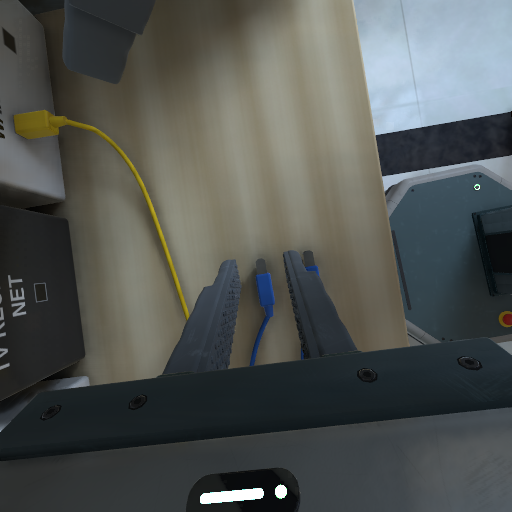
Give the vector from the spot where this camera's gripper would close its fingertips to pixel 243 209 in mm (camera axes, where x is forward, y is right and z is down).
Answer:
(35, -15, -52)

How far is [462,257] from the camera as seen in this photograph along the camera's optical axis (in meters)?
0.821

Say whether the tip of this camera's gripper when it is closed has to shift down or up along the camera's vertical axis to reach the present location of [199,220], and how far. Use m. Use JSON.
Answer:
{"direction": "up", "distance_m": 0.043}

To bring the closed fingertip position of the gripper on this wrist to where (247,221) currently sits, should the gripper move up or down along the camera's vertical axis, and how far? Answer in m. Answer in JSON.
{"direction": "up", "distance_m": 0.041}

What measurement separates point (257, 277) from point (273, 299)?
0.074 feet

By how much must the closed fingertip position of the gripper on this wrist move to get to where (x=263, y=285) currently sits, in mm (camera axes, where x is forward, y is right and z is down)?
(17, 2, 14)

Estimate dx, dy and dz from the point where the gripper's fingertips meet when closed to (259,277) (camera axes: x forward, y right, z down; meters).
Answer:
(0.018, -0.001, 0.007)

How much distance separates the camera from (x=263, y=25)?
24.5 cm

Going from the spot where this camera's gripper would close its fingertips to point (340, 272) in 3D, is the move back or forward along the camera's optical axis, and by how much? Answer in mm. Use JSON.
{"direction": "forward", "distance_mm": 28}

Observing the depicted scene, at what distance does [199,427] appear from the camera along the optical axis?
6.1 centimetres

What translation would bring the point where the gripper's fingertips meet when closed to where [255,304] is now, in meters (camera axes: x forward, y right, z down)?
(0.032, -0.005, 0.032)

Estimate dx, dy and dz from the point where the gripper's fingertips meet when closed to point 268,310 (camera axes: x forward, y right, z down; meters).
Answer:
(0.021, 0.006, 0.035)

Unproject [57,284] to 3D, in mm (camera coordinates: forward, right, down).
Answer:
(227, -165, 24)

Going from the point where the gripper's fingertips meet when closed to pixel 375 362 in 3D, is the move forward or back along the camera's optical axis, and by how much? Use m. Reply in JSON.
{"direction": "back", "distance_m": 0.138}

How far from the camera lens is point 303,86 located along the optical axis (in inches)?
9.49

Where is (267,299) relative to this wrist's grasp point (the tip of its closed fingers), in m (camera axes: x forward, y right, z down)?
(0.017, 0.005, 0.025)

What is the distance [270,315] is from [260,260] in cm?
4.7

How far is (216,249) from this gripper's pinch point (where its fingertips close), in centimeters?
5.6

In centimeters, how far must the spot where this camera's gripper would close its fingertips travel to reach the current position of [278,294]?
4.2
